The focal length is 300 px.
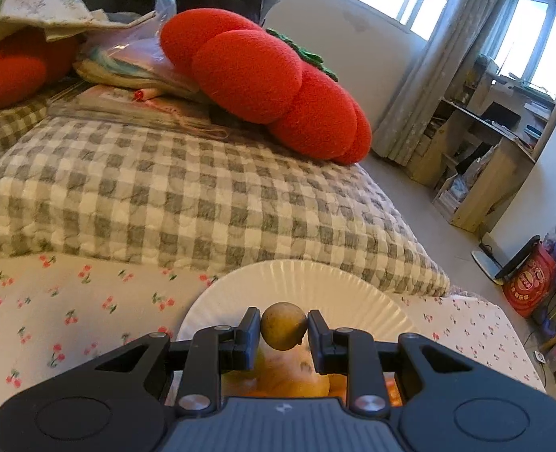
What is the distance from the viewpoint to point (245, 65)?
0.974 ft

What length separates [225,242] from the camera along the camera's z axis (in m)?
0.26

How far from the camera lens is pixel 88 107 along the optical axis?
0.977ft

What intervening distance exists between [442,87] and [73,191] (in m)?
2.39

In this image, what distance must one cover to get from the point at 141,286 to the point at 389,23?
2427 mm

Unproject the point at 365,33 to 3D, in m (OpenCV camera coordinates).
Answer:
(0.632, -1.445, 1.814)

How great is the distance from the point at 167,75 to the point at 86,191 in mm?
257

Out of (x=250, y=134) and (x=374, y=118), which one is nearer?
(x=250, y=134)

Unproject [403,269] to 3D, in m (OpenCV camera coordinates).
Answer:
(0.152, 0.052, 0.339)

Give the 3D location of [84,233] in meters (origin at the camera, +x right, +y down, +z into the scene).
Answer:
(-0.166, 0.004, 0.217)

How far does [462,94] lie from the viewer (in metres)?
2.03

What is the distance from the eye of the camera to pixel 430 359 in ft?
0.26

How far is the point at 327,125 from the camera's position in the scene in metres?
0.35

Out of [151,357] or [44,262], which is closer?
[151,357]

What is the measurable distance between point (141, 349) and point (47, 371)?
145 millimetres

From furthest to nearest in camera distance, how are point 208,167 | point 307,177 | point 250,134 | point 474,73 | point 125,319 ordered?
point 474,73
point 250,134
point 307,177
point 208,167
point 125,319

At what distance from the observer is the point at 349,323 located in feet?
0.80

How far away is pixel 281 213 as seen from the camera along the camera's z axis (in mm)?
289

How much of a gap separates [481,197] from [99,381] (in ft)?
6.88

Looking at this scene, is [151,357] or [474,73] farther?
[474,73]

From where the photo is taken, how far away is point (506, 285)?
1265 mm

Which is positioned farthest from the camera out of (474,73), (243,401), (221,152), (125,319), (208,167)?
(474,73)

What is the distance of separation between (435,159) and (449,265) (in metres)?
1.14
